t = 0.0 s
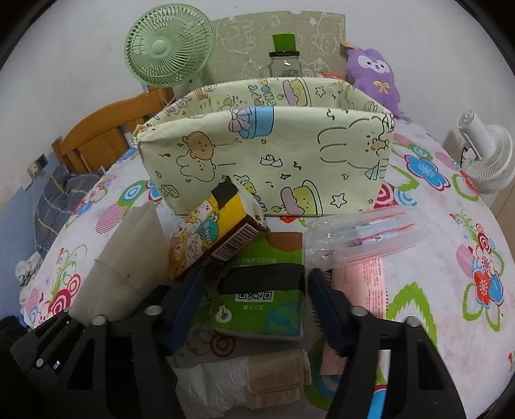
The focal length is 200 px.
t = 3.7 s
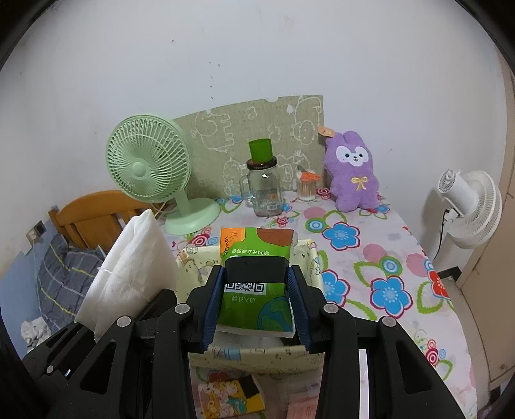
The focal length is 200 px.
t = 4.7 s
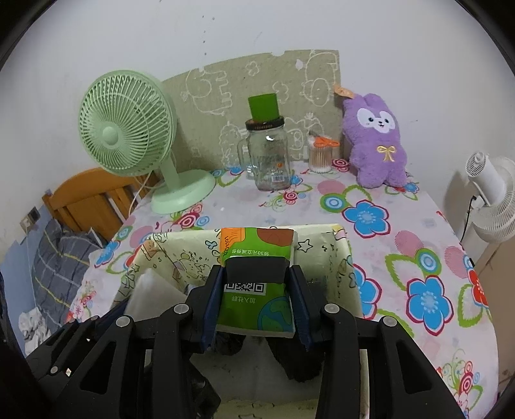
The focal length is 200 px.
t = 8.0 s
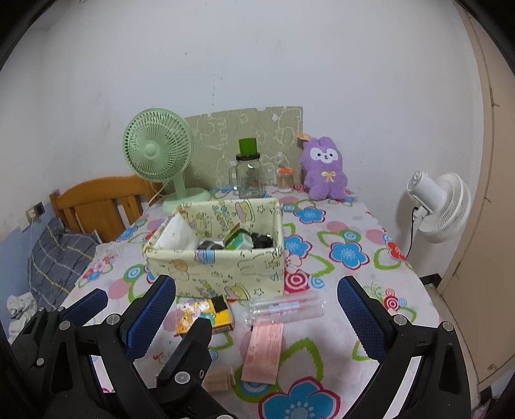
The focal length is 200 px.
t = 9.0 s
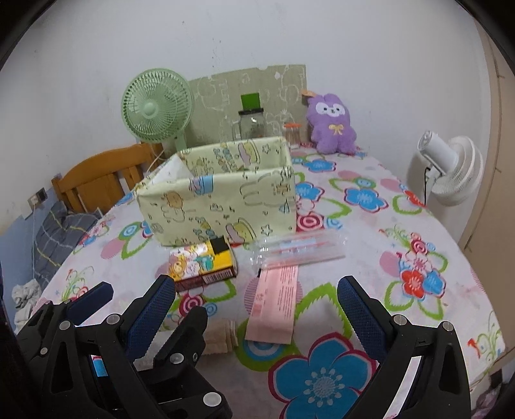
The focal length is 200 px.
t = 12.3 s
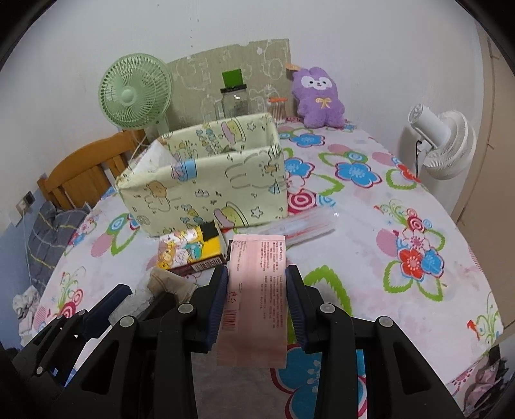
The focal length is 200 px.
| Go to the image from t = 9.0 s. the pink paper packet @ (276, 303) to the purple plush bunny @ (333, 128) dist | 493 mm |
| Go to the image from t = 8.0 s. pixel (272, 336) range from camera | 215 mm |
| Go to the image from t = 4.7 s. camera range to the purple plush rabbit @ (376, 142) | 310 mm |
